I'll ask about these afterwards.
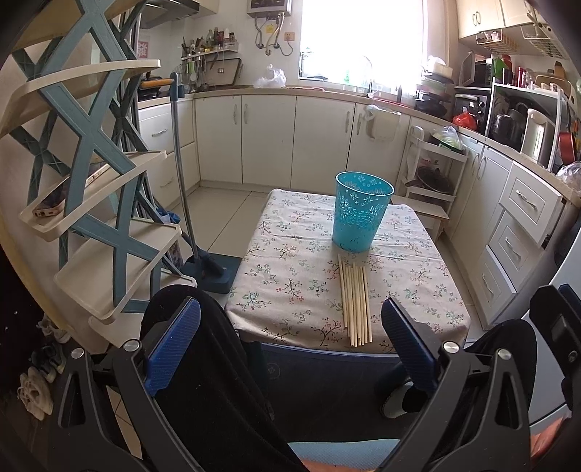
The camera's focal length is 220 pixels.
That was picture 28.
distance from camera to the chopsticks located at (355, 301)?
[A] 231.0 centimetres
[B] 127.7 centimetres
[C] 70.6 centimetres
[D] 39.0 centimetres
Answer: [D] 39.0 centimetres
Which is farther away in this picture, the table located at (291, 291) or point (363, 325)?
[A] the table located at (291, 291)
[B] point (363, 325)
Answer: [A] the table located at (291, 291)
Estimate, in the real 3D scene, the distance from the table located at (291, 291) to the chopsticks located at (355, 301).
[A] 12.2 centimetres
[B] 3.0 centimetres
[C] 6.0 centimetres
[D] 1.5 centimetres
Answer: [A] 12.2 centimetres
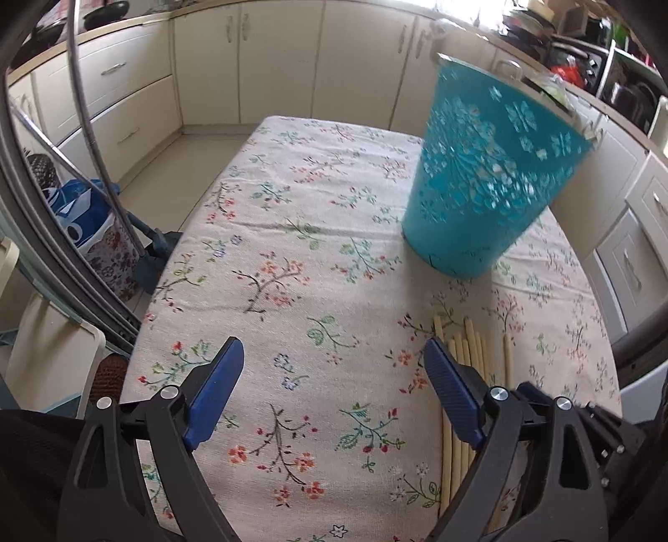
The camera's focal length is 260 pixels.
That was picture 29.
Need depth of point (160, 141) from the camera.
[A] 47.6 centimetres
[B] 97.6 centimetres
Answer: [B] 97.6 centimetres
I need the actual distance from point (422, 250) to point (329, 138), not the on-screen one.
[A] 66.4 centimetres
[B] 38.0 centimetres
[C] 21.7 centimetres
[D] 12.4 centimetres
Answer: [C] 21.7 centimetres
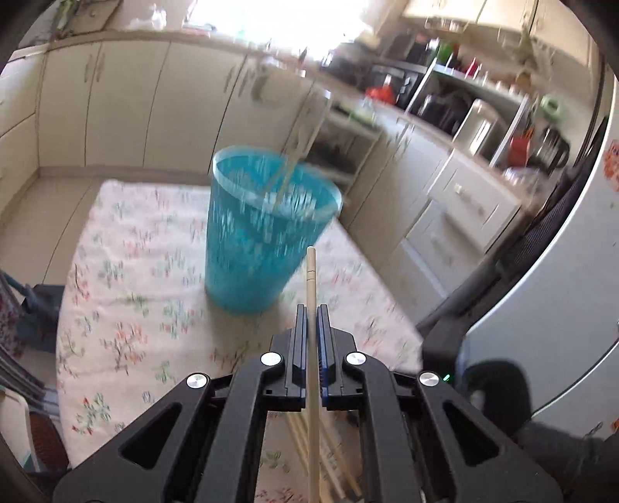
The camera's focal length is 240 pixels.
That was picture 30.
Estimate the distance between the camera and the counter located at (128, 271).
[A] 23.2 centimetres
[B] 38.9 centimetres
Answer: [A] 23.2 centimetres
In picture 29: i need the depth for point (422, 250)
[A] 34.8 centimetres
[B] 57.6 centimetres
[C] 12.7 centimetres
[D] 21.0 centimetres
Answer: [D] 21.0 centimetres
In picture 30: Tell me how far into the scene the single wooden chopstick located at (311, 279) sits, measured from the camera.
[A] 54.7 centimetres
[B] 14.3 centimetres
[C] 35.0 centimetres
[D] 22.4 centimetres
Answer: [B] 14.3 centimetres
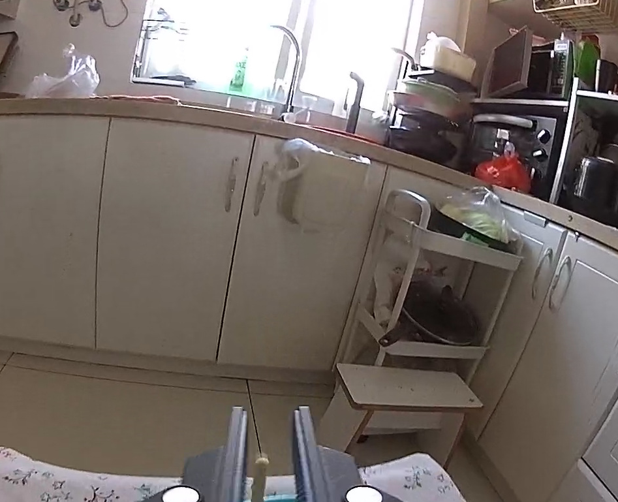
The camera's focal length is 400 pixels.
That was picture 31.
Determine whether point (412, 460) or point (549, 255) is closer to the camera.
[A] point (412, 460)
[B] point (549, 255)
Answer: [A] point (412, 460)
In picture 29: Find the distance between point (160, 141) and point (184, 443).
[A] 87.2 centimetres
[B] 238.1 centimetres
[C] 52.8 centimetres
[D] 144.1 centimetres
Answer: [D] 144.1 centimetres
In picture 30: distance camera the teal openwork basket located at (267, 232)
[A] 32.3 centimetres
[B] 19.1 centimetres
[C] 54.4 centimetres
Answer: [B] 19.1 centimetres
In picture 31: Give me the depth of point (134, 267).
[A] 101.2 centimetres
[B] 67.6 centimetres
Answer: [A] 101.2 centimetres
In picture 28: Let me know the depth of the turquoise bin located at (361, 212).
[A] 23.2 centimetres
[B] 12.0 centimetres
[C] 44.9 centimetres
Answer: [C] 44.9 centimetres
